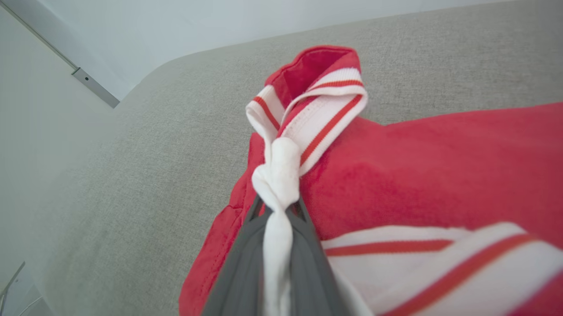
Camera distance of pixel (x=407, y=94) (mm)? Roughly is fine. 171
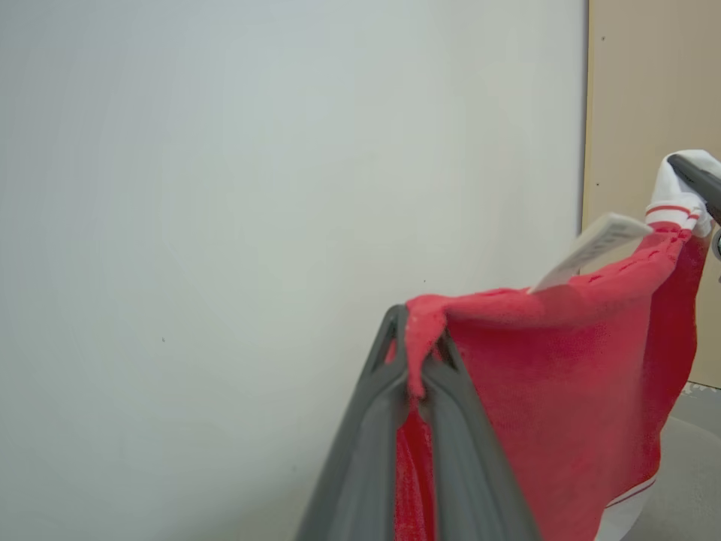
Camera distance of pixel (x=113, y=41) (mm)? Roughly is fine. 514
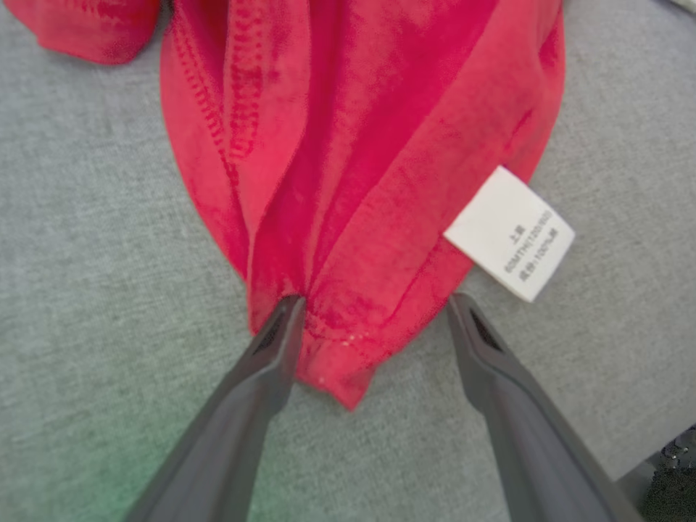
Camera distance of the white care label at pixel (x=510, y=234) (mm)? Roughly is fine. 110
